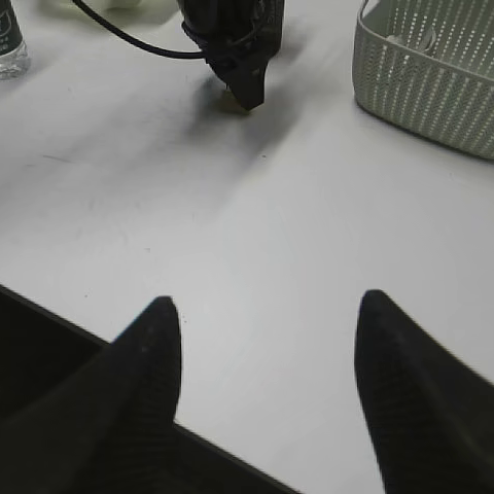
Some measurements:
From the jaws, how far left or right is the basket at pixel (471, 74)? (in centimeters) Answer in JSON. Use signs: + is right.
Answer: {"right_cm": 17.4}
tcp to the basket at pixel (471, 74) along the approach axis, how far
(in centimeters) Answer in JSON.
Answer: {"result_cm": 33.5}
